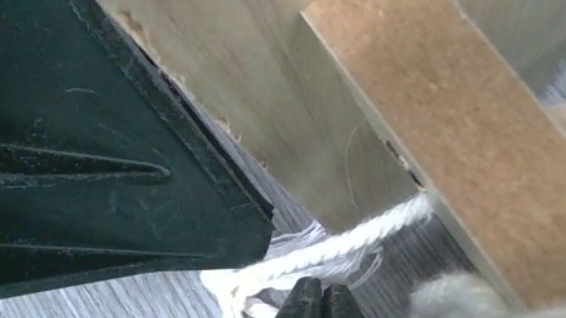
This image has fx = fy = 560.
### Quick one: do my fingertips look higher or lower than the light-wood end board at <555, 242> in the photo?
lower

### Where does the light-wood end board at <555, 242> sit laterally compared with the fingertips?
2.3 centimetres right

